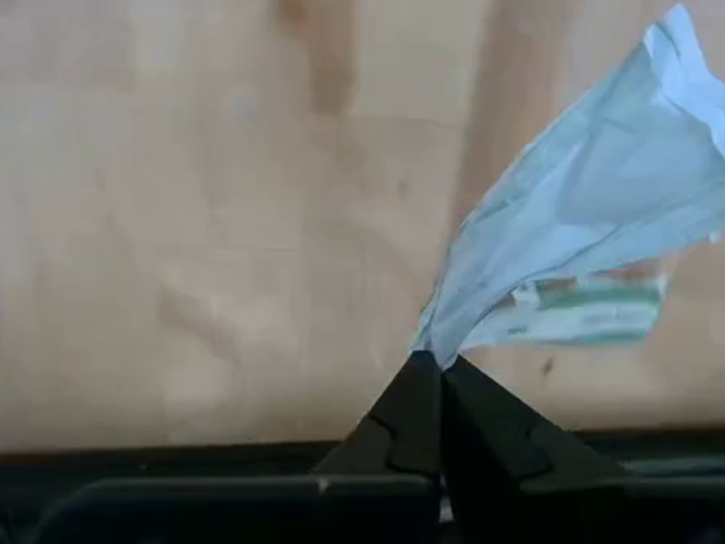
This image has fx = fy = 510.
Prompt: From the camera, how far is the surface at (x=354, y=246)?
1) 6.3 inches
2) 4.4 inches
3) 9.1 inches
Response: 1)

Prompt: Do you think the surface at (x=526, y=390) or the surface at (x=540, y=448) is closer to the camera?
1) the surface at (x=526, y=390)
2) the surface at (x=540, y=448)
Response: 2)

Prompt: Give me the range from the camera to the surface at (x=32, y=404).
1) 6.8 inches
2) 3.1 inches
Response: 1)

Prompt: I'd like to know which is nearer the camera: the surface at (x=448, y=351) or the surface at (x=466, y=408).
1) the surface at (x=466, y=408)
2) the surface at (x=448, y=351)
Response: 1)

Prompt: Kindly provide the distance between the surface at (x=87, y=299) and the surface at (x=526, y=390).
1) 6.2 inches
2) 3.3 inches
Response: 1)

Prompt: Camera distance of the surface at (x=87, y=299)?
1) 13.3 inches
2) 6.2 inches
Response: 2)

